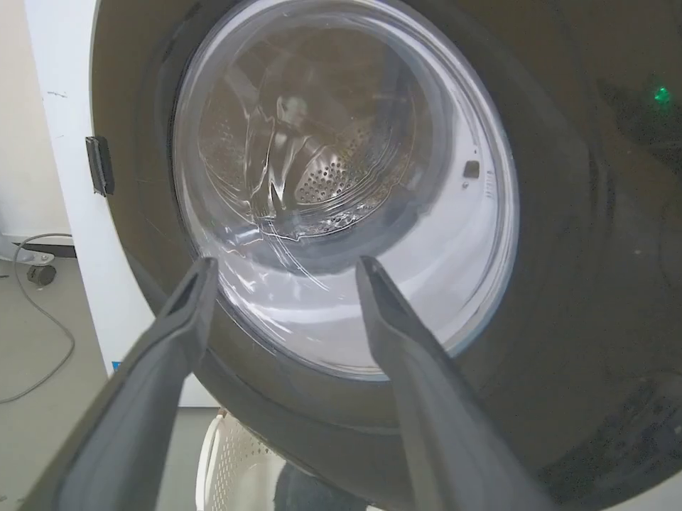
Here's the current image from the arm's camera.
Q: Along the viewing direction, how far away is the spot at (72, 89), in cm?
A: 32.4 centimeters
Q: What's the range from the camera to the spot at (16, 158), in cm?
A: 80.0 centimeters
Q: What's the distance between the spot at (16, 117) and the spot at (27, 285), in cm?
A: 44.6 centimeters
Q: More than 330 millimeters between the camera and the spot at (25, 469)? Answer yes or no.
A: yes
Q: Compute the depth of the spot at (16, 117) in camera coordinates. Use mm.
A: 750 millimeters
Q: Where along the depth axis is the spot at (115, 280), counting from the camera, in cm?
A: 44.6 centimeters
